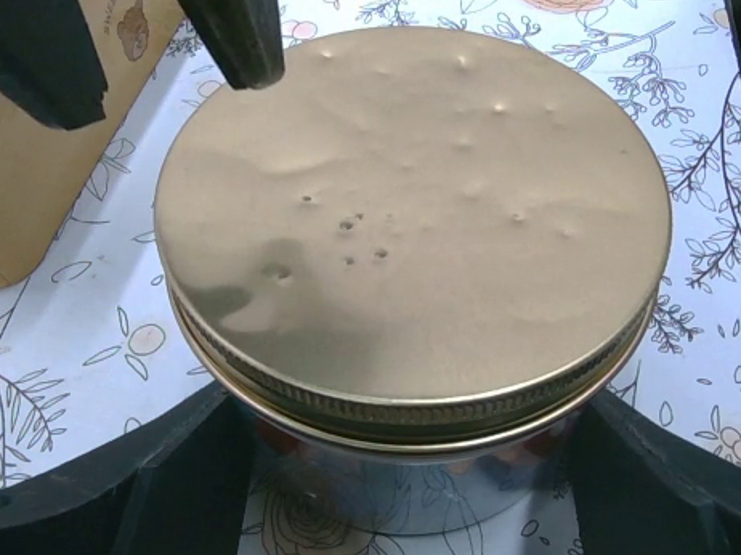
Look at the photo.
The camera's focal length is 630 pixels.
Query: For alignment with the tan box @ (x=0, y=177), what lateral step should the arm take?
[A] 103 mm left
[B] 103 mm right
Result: [A] 103 mm left
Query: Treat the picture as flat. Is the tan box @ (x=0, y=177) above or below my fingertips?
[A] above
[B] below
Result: [A] above
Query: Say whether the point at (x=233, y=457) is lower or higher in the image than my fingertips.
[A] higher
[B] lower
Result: [B] lower
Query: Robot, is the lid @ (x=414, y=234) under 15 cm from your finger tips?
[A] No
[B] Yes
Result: [B] Yes
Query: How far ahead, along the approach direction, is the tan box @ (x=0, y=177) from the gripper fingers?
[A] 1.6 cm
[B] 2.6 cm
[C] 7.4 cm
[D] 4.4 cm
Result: [D] 4.4 cm
